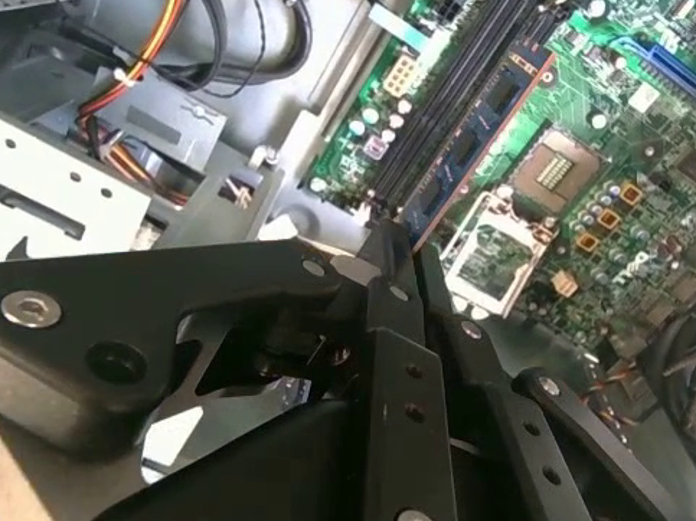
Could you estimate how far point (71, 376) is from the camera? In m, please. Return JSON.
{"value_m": 0.065}
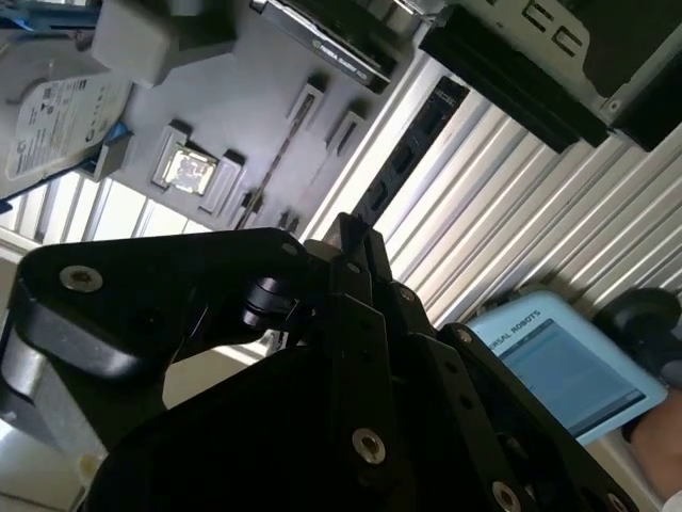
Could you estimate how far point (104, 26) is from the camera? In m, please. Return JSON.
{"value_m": 0.177}
